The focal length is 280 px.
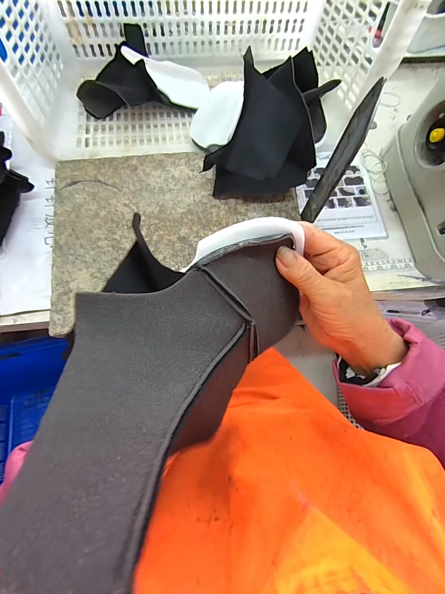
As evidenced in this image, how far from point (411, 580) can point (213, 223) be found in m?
0.42

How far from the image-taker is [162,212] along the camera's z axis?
1.461 feet

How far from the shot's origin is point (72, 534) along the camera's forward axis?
105 mm

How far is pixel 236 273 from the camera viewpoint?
0.20 m

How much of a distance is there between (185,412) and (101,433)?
0.151 feet

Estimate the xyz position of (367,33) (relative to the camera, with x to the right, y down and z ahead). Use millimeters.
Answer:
(227, -411, 430)

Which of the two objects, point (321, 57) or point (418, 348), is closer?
point (418, 348)

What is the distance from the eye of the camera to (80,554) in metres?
0.10

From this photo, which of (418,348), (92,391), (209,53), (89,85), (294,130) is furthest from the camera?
(209,53)

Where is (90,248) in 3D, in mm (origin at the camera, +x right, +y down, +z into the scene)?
(-203, -74, 423)

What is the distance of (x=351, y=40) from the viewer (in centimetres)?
46.8

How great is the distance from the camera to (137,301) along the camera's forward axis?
192 millimetres

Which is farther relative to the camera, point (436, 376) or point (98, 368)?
point (436, 376)

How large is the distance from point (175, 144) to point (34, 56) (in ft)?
0.80

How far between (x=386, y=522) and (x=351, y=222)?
0.44m

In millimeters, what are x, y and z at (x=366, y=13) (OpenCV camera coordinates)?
(225, -444, 431)

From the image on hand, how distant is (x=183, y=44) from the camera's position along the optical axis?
543mm

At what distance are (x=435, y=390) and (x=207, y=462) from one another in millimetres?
203

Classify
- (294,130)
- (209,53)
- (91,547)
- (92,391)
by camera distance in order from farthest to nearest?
(209,53) → (294,130) → (92,391) → (91,547)

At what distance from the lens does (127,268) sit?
0.749 feet

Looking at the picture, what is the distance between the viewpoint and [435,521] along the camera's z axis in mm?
156

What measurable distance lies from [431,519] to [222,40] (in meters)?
0.76

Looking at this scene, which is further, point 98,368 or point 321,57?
point 321,57
